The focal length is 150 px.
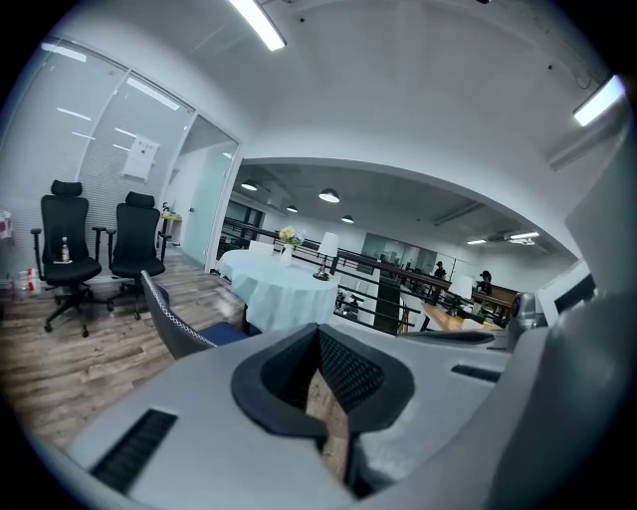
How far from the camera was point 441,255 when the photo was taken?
4.798 m

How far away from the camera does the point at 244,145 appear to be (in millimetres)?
2150

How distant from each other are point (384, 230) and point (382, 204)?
3.303 feet

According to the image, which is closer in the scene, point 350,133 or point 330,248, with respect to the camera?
point 330,248

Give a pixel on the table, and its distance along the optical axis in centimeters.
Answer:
[273, 285], 81.8 centimeters

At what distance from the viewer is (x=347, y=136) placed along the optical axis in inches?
67.43

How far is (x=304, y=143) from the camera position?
1911mm

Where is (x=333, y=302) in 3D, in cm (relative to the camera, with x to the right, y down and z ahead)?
(12.3, 38.6, 112.2)

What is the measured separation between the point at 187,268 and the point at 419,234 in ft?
22.442

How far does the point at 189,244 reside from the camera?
94.29 inches

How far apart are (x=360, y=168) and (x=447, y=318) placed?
196.1 centimetres

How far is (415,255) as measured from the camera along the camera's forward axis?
5.147 m

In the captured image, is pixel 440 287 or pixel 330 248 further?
pixel 440 287

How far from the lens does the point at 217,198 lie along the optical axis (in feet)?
7.059

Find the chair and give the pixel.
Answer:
(177, 328)

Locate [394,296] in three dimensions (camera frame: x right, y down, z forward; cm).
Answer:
(303.7, 174.3, 545.4)

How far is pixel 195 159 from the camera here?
2.391 m

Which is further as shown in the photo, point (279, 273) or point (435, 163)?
point (435, 163)

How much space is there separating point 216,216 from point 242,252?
4.730ft
